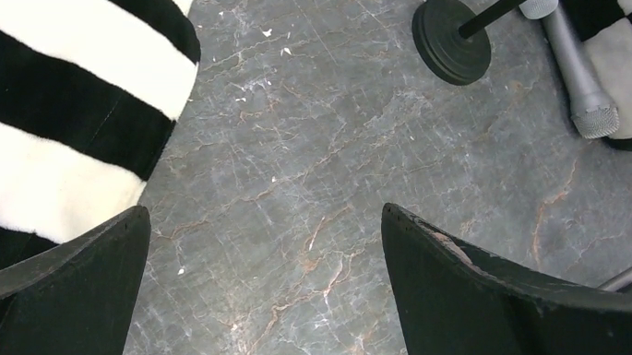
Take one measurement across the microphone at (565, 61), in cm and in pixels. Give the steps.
Physical span ≈ 18.4 cm
Edges: (542, 19), (606, 135)
Apparent span = sqrt((606 - 542)^2 + (135 - 19)^2) = 132 px
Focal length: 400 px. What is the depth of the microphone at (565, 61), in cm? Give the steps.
Distance from the camera = focal length * physical span / apparent span = 400 * 18.4 / 132 = 55.8 cm
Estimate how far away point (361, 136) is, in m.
0.390
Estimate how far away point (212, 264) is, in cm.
30.2
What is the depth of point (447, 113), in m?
0.447
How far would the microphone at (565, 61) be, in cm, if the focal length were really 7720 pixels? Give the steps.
Distance from the camera = focal length * physical span / apparent span = 7720 * 18.4 / 132 = 1076.1 cm
